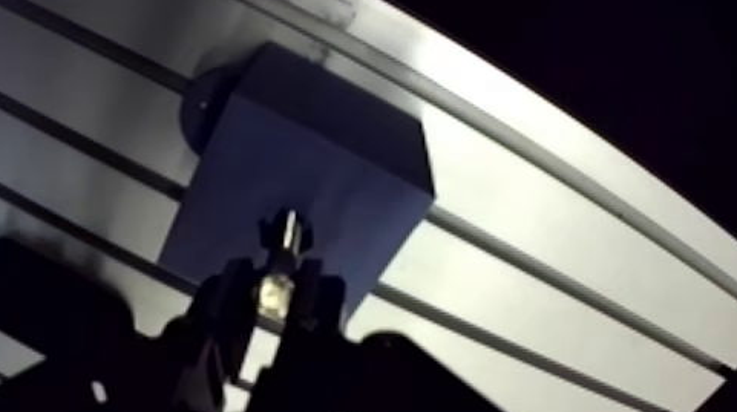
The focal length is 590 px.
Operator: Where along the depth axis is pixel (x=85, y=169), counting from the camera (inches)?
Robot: 10.4 inches
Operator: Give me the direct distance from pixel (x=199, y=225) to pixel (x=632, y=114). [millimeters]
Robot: 1115 millimeters
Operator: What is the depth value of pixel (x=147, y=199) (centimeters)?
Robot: 27.3 centimeters
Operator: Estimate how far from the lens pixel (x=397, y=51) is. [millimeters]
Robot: 241 millimeters
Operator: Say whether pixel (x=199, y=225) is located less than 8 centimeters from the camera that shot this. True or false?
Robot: False
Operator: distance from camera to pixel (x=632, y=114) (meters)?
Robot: 1.116 meters
